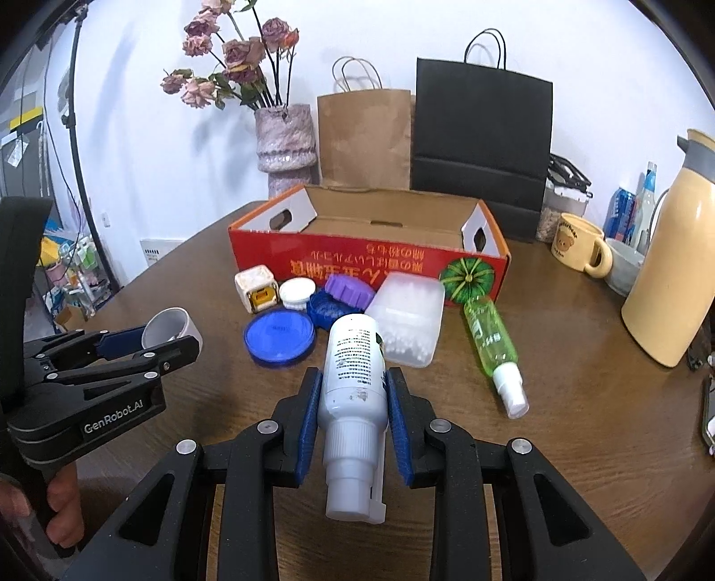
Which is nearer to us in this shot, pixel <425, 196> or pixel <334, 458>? Going with pixel <334, 458>.
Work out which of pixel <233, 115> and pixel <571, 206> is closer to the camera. Pixel <571, 206> is the nearer one.
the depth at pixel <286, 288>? About 29.5 cm.
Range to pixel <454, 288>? Roughly 27.1 cm from the viewpoint.
